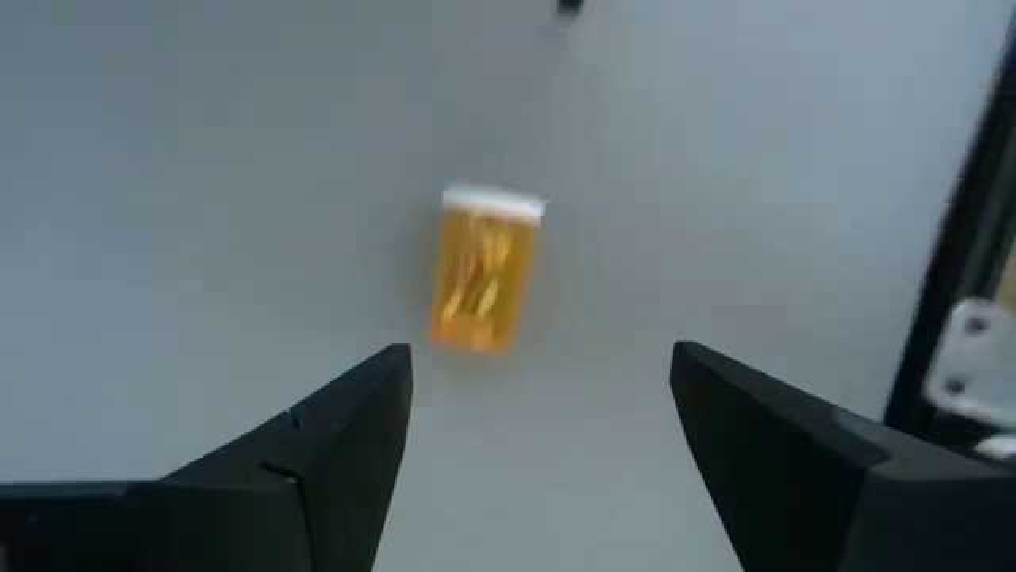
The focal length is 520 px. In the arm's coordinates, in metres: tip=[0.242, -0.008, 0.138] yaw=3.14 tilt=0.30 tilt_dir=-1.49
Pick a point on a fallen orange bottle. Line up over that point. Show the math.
Fallen orange bottle: pixel (481, 285)
Spot straight below the gripper: (533, 299)
Offset right in the image ≈ -0.024 m
Offset up in the image ≈ 0.009 m
Image right, in the arm's axes = (cos(yaw), sin(yaw)) = (cos(3.14), sin(3.14)) = (-1.000, 0.002)
Image up, in the arm's axes = (-sin(yaw), cos(yaw)) = (-0.002, -1.000)
Move = offset right × image right + offset up × image up = -0.024 × (-1.000, 0.002) + 0.009 × (-0.002, -1.000) = (0.024, -0.009) m
Goal = tip + move = (0.242, -0.008) + (0.024, -0.009) = (0.266, -0.017) m
Length of the move = √(0.024² + (-0.009)²) = 0.026 m
Lined up before the move (within 0.02 m)? 0.026 ≥ 0.02, so no
